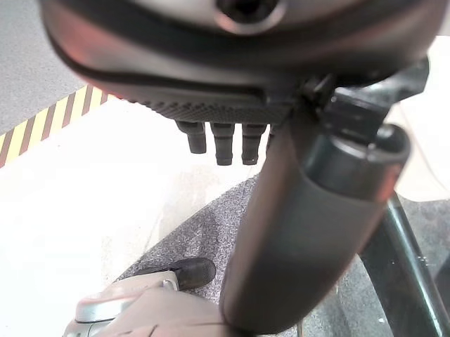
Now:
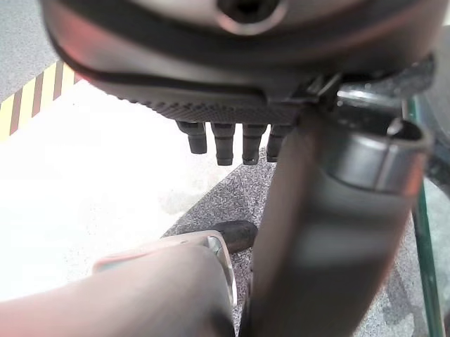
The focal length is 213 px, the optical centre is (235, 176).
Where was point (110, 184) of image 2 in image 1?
[81, 219]
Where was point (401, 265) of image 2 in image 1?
[346, 305]
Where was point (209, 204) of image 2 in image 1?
[173, 241]
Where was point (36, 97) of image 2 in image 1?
[25, 138]
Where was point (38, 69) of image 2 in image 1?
[30, 114]
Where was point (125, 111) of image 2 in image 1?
[105, 154]
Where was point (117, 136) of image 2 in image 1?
[95, 175]
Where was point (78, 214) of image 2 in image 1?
[48, 247]
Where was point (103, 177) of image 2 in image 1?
[76, 213]
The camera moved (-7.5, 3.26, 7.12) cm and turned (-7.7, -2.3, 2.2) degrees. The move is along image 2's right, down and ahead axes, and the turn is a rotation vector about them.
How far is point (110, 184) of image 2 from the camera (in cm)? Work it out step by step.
Match in image 1: (81, 219)
Lens distortion: small
Without the rotation = (81, 219) rotated by (7.7, 2.3, -2.2) degrees = (98, 194)
Parallax in x = 98 − 110 = -12 px
Pixels from centre = 98 − 235 = -137 px
Depth = (focal length × move right − pixels from centre × move ahead) ÷ parallax = (213 × (-7.5) − (-137) × 7.12) ÷ (-12) = (-1597.5 − (-975.44)) ÷ (-12) = -622.06 ÷ (-12) = 51.8 cm
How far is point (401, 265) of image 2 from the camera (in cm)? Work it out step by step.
Match in image 1: (346, 305)
Lens distortion: small
Without the rotation = (346, 305) rotated by (7.7, 2.3, -2.2) degrees = (353, 267)
Parallax in x = 353 − 401 = -48 px
Pixels from centre = 353 − 235 = 118 px
Depth = (focal length × move right − pixels from centre × move ahead) ÷ parallax = (213 × (-7.5) − 118 × 7.12) ÷ (-48) = (-1597.5 − 840.16) ÷ (-48) = -2437.66 ÷ (-48) = 50.8 cm
